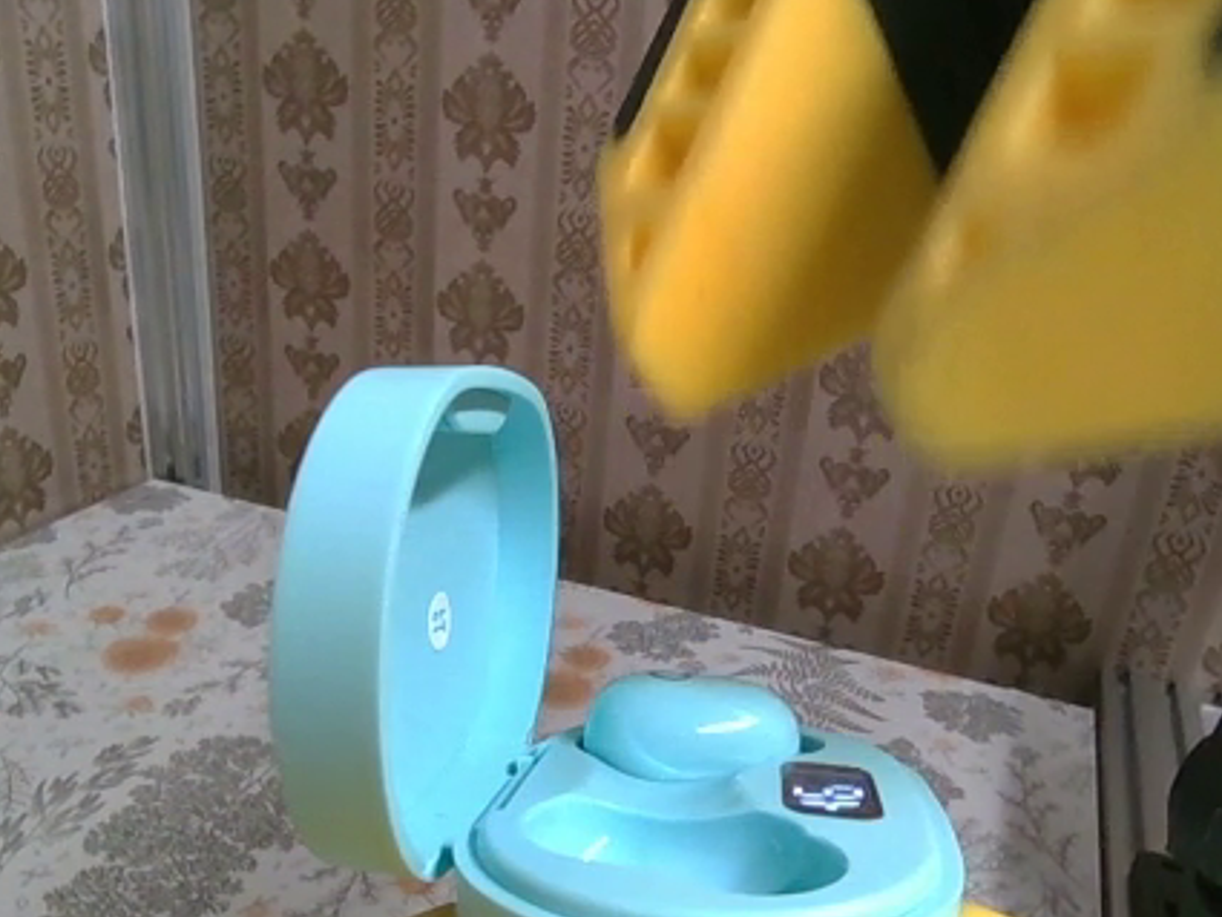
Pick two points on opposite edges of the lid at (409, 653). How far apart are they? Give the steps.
Actual span ≈ 3.5 cm
Opposite edges: (391, 872), (433, 368)
Apparent span = √((433 - 391)² + (872 - 368)²) = 506 px
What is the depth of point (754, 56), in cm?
13.3
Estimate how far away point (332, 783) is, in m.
0.072
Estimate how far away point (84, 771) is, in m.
0.537
